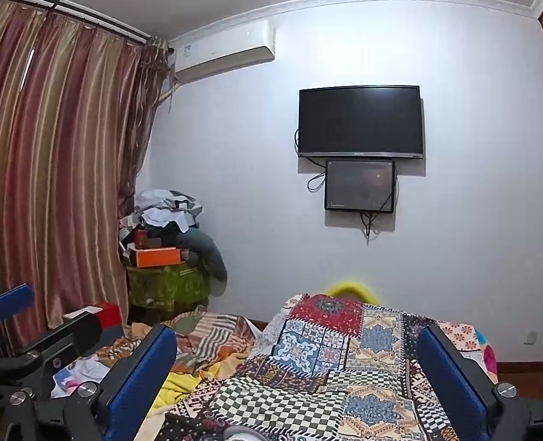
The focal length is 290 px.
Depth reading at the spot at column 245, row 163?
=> approximately 1.91 m
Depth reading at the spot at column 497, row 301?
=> approximately 1.26 m
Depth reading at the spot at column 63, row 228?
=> approximately 1.52 m
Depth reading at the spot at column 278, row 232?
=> approximately 1.83 m
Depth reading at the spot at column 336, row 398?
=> approximately 0.50 m
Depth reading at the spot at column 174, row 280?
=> approximately 1.70 m
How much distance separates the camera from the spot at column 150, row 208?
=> approximately 1.83 m
